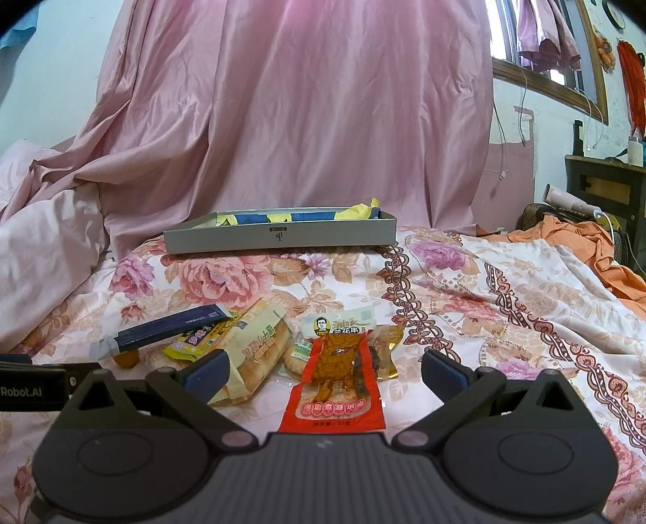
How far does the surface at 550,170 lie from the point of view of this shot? 0.812 metres
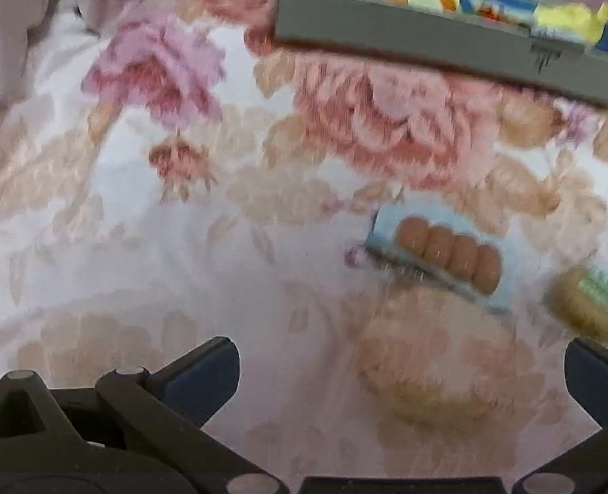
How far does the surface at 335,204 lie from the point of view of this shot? 0.300 metres
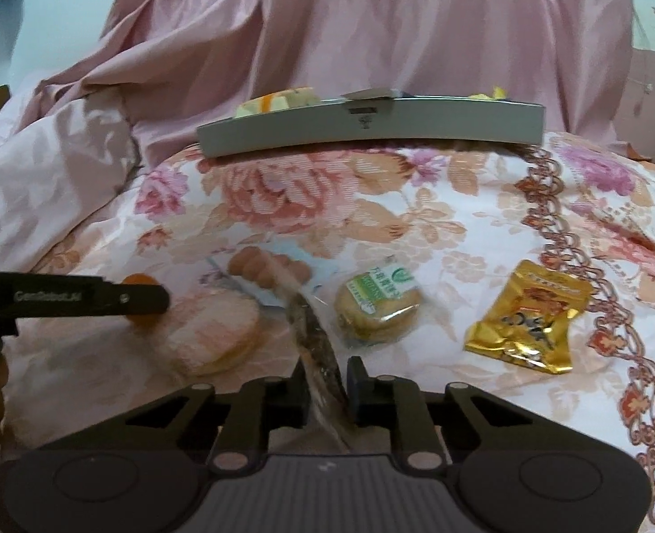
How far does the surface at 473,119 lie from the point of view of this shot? 0.243 metres
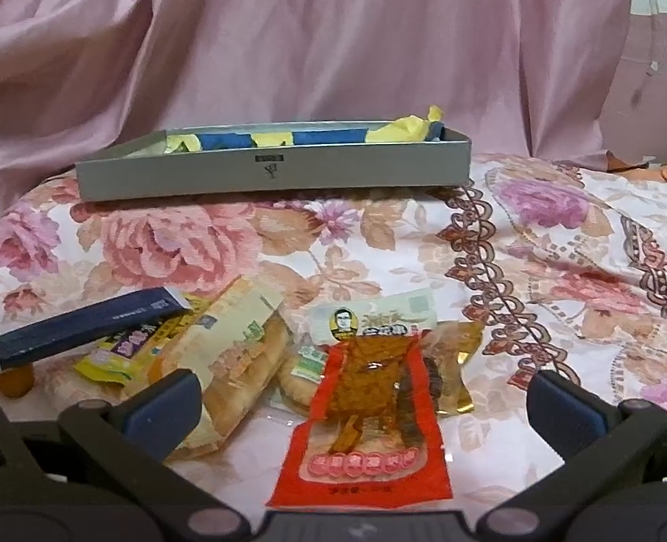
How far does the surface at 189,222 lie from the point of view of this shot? 0.426 metres
